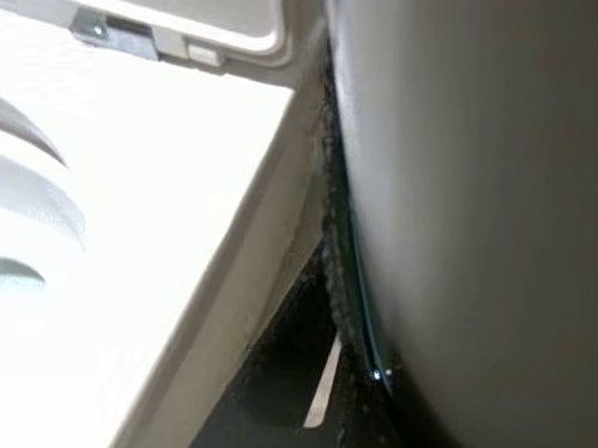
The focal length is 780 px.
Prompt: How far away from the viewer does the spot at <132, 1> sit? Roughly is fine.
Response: 52 cm

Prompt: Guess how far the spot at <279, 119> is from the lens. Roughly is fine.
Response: 53 cm

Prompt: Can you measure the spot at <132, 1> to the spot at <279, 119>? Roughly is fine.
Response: 11 cm

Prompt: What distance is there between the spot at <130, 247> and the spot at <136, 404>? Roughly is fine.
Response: 10 cm

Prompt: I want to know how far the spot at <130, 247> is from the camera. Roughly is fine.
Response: 51 cm

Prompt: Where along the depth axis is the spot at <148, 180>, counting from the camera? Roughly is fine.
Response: 52 cm

